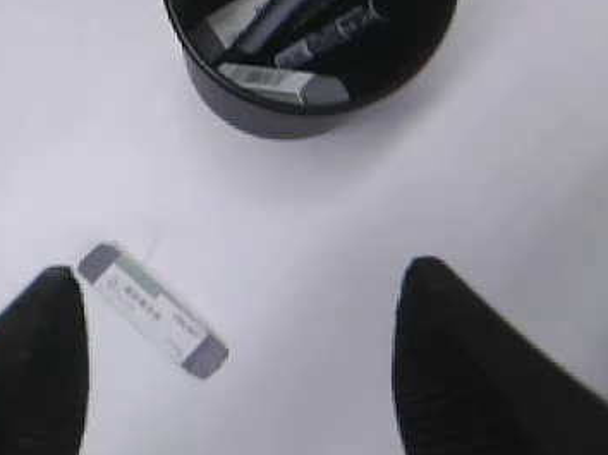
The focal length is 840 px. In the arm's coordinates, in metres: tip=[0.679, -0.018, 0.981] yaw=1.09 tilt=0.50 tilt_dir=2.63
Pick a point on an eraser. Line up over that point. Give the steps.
Eraser: pixel (280, 81)
Going straight down, the gripper lands at: (230, 257)
Gap right in the image ≈ 0.014 m
Gap up in the image ≈ 0.057 m
Image right, in the arm's axes = (cos(yaw), sin(yaw)) = (cos(1.09), sin(1.09)) = (0.462, 0.887)
Image up, in the arm's axes = (-sin(yaw), cos(yaw)) = (-0.887, 0.462)
Move = gap right × image right + gap up × image up = 0.014 × (0.462, 0.887) + 0.057 × (-0.887, 0.462) = (-0.044, 0.039) m
Goal = tip + move = (0.679, -0.018) + (-0.044, 0.039) = (0.635, 0.021) m
Length of the move = √((-0.044)² + 0.039²) = 0.059 m
Already lined up (within 0.02 m)? 0.059 ≥ 0.02, so no
